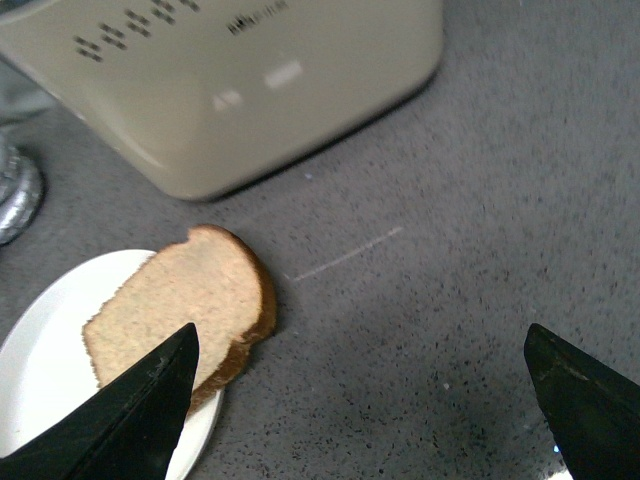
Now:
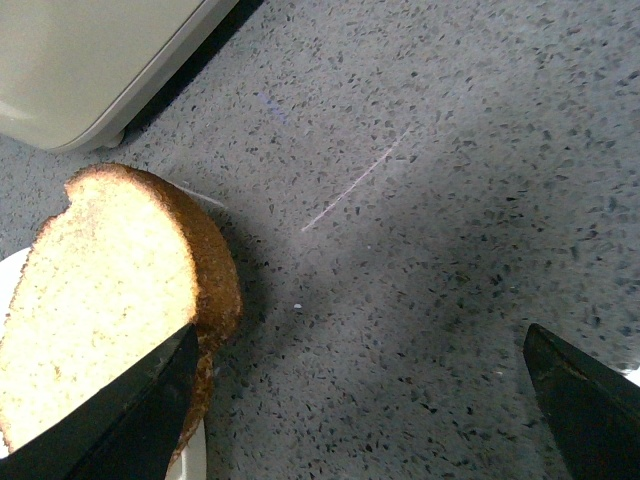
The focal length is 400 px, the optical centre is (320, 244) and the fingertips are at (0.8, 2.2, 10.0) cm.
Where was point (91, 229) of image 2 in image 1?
[198, 258]
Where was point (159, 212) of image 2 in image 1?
[246, 265]
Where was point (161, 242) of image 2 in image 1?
[242, 280]
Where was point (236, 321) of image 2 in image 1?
[269, 331]
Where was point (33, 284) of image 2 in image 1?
[145, 275]
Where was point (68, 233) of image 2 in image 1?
[181, 255]
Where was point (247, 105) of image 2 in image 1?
[297, 210]
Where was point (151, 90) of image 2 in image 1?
[243, 182]
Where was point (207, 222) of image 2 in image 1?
[268, 277]
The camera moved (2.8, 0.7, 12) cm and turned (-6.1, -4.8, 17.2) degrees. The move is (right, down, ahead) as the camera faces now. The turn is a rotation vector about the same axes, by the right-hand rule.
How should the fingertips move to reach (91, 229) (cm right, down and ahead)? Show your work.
In image 1: (198, 258)
Lens distortion: small
Corrected for the turn = (198, 258) rotated by (6.1, 4.8, -17.2) degrees = (237, 246)
Disparity in x = 237 - 91 = 146 px
Pixels from centre = 237 - 320 = -83 px
Depth = (focal length * move right - pixels from centre * move ahead) / disparity = (400 * 2.8 - (-83) * 12) / 146 = (1120 - (-996)) / 146 = 2116 / 146 = 14.5 cm
Right of the camera = (x - centre x) * depth / focal length = (91 - 320) * 14.5 / 400 = -8.3 cm
Down from the camera = (y - centre y) * depth / focal length = (229 - 244) * 14.5 / 400 = -0.5 cm
From the fingertips = (right, down, depth) - fingertips = (-8.3, -0.5, 14.5) - (0.8, 2.2, 10.0) = (-9.1, -2.7, 4.5) cm
Is that point where the fingertips would close? no
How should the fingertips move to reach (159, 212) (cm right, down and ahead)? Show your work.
In image 1: (246, 265)
Lens distortion: small
Corrected for the turn = (246, 265) rotated by (6.1, 4.8, -17.2) degrees = (283, 239)
Disparity in x = 283 - 159 = 124 px
Pixels from centre = 283 - 320 = -37 px
Depth = (focal length * move right - pixels from centre * move ahead) / disparity = (400 * 2.8 - (-37) * 12) / 124 = (1120 - (-444)) / 124 = 1564 / 124 = 12.6 cm
Right of the camera = (x - centre x) * depth / focal length = (159 - 320) * 12.6 / 400 = -5.1 cm
Down from the camera = (y - centre y) * depth / focal length = (212 - 244) * 12.6 / 400 = -1.0 cm
From the fingertips = (right, down, depth) - fingertips = (-5.1, -1.0, 12.6) - (0.8, 2.2, 10.0) = (-5.9, -3.2, 2.6) cm
Is that point where the fingertips would close? no
